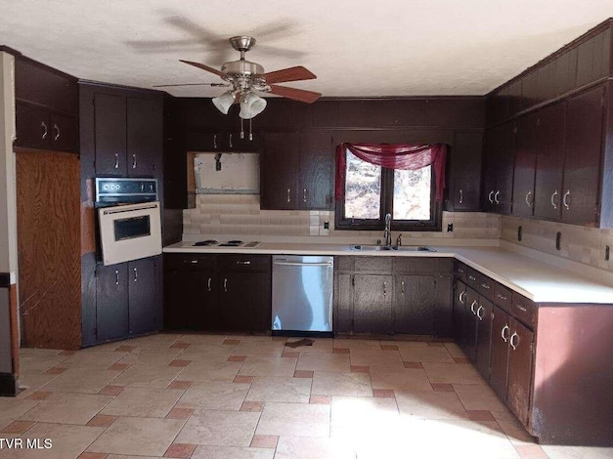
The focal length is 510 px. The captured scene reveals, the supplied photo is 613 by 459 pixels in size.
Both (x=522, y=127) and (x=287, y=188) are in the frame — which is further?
(x=287, y=188)

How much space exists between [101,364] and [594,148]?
156 inches

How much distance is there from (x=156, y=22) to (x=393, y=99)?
2831mm

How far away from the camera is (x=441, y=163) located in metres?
5.25

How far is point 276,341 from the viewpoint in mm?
4940

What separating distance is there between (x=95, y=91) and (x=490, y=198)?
12.4ft

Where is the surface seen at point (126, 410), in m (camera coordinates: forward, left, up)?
(3.40, 1.20, -1.21)

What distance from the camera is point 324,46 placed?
3.37 metres

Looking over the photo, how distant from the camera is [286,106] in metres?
5.23

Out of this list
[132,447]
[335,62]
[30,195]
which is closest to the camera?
[132,447]

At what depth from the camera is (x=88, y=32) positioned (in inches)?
124

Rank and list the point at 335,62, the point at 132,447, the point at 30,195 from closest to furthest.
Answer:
the point at 132,447 < the point at 335,62 < the point at 30,195

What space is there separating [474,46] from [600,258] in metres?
1.69

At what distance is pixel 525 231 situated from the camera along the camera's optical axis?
15.7ft

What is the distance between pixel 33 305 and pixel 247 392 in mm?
2285

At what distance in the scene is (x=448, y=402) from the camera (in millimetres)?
3547

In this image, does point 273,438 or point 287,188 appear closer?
point 273,438

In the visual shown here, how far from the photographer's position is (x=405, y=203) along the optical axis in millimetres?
5503

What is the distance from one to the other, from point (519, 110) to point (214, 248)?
10.0 feet

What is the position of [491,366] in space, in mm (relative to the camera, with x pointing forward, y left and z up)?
(3717, -1348, -1002)

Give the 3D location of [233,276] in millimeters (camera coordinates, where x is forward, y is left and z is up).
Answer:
(5078, 729, -472)

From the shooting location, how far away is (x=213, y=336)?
5.10m

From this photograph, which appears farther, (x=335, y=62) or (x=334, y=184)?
(x=334, y=184)
